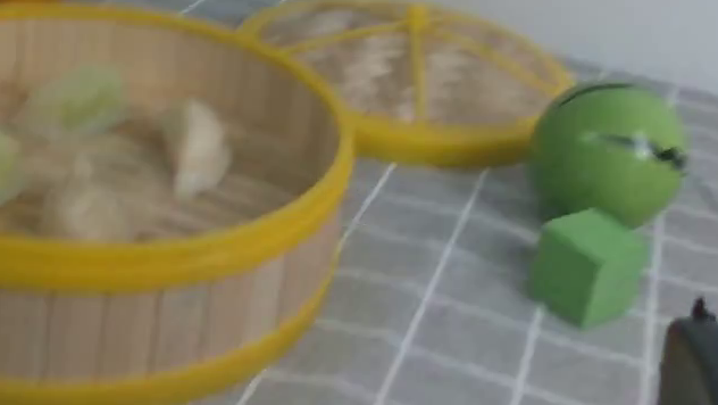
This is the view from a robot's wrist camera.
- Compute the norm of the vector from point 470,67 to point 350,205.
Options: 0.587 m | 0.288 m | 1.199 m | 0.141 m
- 0.141 m
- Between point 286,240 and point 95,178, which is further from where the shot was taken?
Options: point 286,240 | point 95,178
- point 95,178
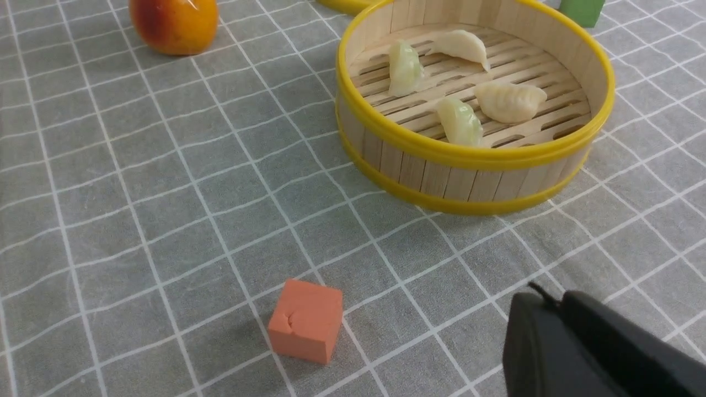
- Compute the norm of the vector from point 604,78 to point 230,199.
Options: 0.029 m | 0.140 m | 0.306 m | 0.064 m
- 0.306 m
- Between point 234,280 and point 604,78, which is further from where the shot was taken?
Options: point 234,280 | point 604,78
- point 604,78
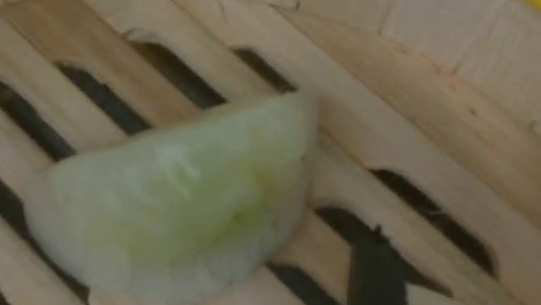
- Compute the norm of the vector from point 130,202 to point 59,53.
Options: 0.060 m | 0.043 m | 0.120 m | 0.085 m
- 0.043 m
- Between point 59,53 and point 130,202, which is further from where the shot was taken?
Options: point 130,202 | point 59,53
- point 59,53
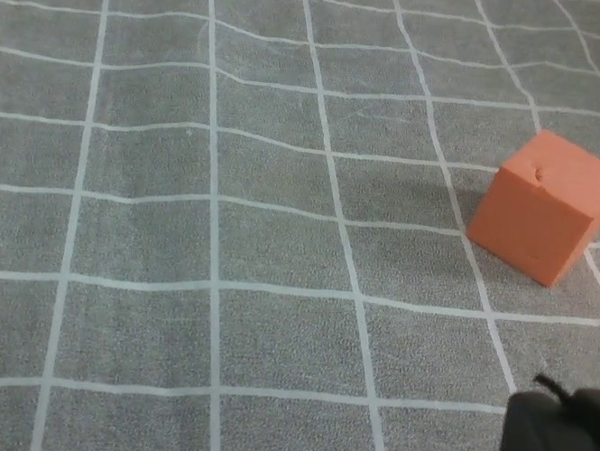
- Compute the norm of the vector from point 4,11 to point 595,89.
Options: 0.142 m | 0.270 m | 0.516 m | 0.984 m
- 0.270 m
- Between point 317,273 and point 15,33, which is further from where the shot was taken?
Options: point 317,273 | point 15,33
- point 15,33
